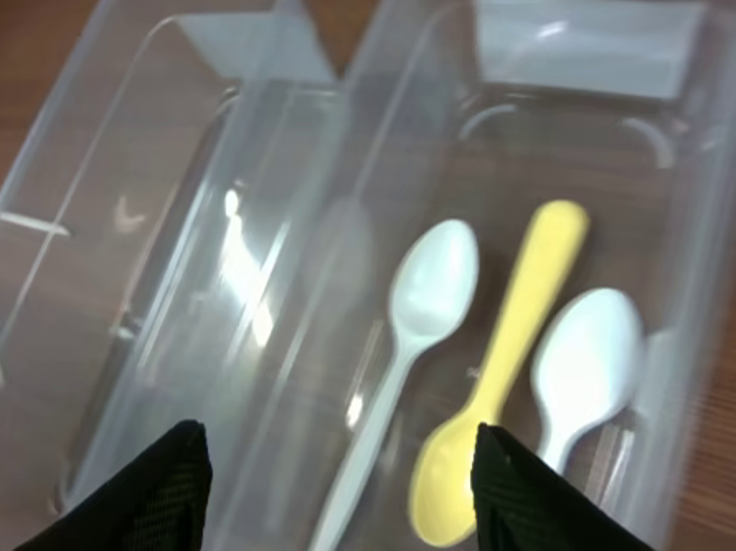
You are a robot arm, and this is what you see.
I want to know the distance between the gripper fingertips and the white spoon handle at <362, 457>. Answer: 172 millimetres.
